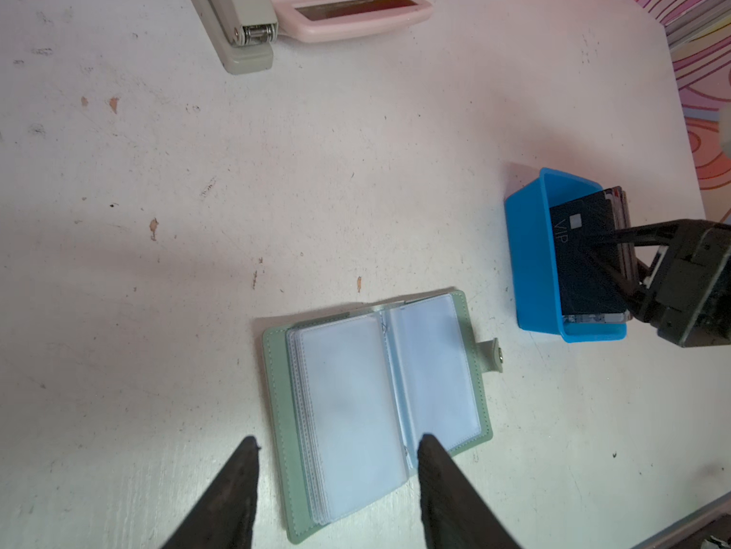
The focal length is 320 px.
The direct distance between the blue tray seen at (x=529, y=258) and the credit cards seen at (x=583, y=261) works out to 1.8 in.
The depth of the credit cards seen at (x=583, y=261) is 11.2 in.
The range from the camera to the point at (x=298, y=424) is 6.7 in.
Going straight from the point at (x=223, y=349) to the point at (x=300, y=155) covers 4.8 in.
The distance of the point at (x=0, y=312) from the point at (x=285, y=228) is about 5.2 in.
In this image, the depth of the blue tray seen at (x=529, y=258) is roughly 11.0 in.
